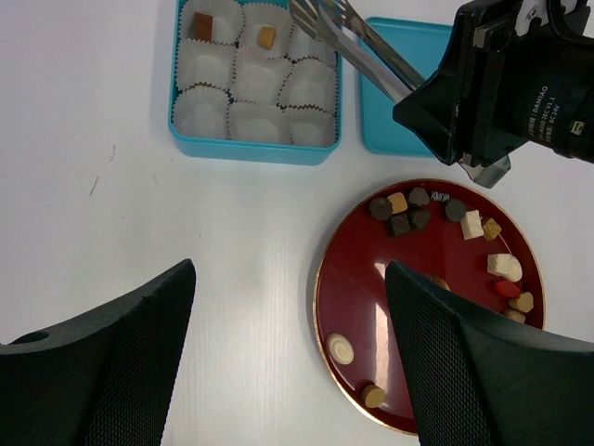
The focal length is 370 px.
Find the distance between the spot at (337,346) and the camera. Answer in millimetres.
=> About 414 millimetres.
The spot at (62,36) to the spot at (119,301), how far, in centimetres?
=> About 44.6 centimetres, straight-line.
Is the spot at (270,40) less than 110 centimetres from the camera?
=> yes
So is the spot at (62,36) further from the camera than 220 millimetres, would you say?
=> yes
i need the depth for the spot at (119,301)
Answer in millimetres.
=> Somewhere near 101 millimetres.
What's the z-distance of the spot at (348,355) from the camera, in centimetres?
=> Approximately 41.7 centimetres.
